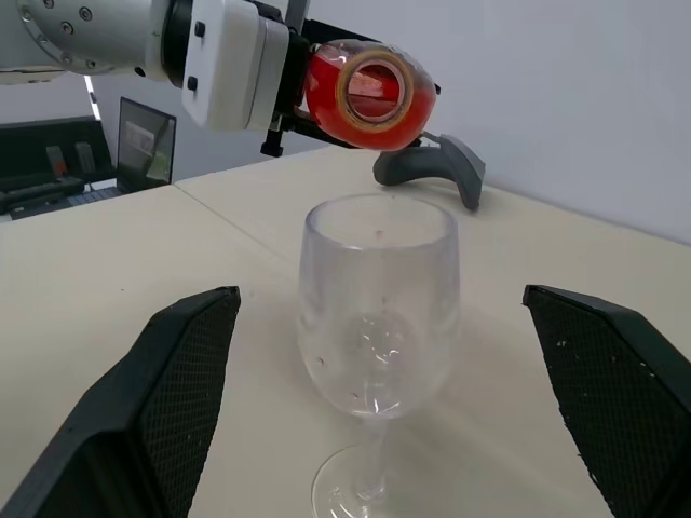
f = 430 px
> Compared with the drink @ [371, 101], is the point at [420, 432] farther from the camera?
yes
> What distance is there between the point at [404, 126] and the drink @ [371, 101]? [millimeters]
18 mm
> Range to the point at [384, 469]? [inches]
10.0 in
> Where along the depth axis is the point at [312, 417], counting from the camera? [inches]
11.3 in
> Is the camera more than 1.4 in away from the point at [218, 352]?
yes
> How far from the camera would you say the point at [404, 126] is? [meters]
0.184 m
